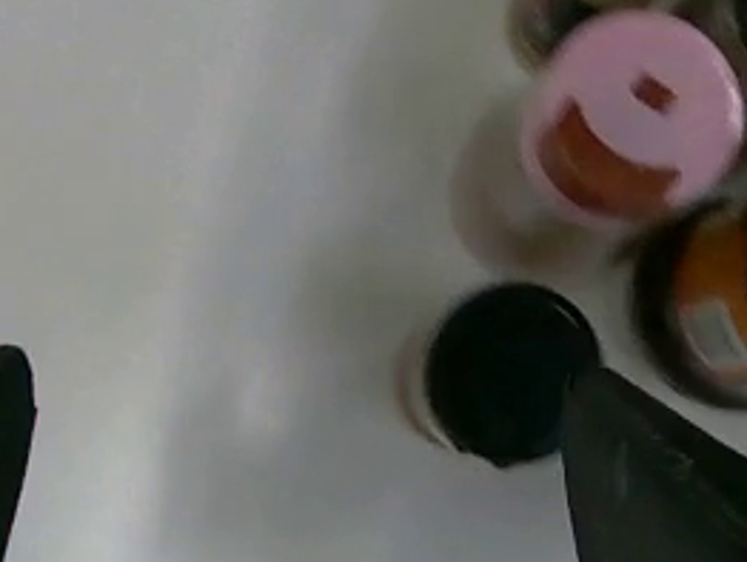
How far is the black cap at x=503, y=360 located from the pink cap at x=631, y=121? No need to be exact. Looks like 62 millimeters.
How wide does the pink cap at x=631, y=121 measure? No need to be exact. Looks like 52 millimeters.
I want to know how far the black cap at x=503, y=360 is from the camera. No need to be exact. Approximately 251 millimeters.
